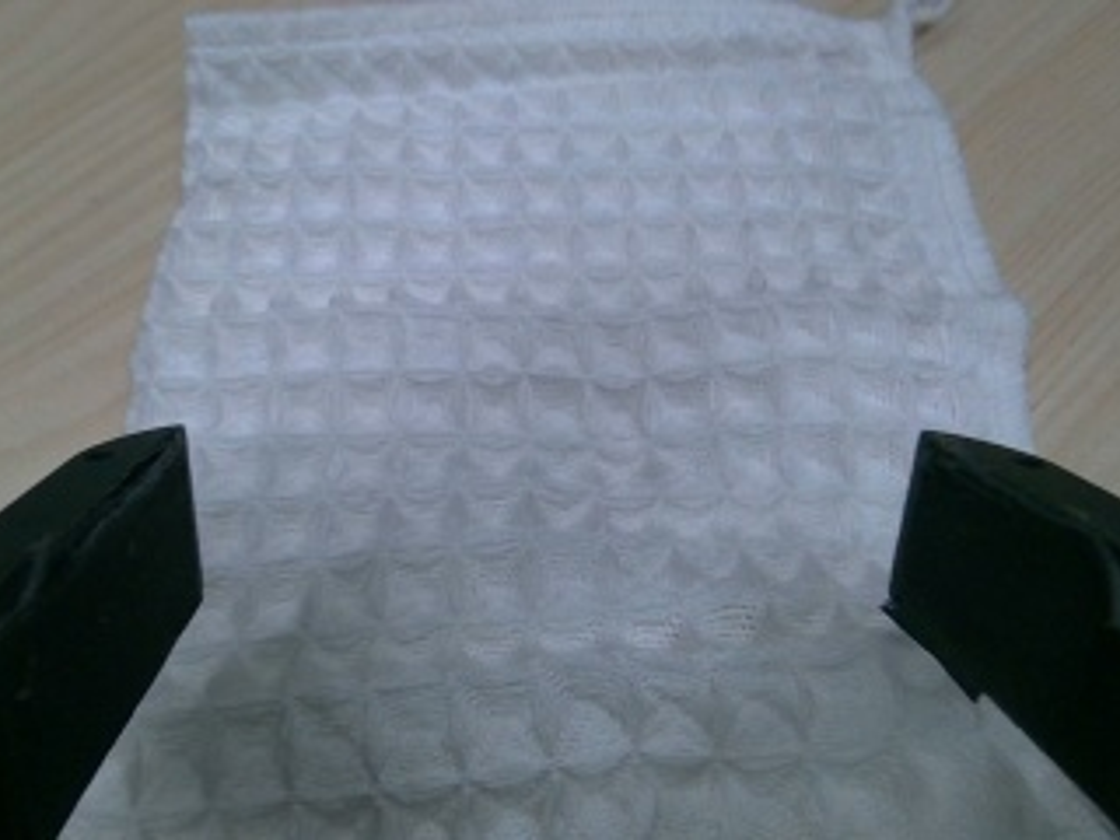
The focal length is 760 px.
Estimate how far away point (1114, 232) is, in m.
0.149
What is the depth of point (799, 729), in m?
0.117
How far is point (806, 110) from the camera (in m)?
0.165
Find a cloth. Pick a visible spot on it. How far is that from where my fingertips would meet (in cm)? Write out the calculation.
Where the fingertips would meet: pixel (540, 471), depth ≈ 11.4 cm
Cloth: pixel (575, 351), depth ≈ 14.4 cm
Forward = object depth - fingertip depth = 14.4 - 11.4 = 3.0 cm
Right of the fingertips ≈ 0.9 cm
Down from the fingertips ≈ -2.1 cm
Total distance = √(forward² + right² + down²) = √(3.0² + 0.9² + (-2.1)²) = 3.8 cm
